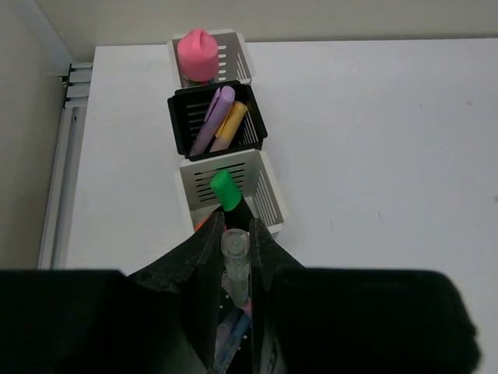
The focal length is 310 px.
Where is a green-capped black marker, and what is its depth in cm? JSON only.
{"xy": [226, 191], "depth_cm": 28.8}
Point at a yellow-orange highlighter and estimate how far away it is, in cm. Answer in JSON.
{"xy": [231, 124], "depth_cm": 32.7}
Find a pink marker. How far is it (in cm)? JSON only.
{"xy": [198, 54], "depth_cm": 30.2}
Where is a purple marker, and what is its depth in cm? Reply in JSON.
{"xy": [214, 117], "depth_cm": 32.0}
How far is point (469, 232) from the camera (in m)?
0.378
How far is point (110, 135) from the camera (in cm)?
40.4
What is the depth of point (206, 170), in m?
0.288
